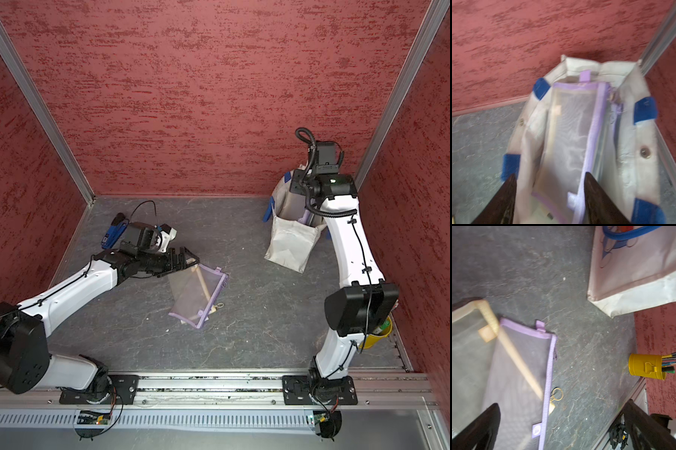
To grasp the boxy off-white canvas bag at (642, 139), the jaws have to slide right.
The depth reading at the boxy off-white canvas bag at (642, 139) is 7.7 inches.
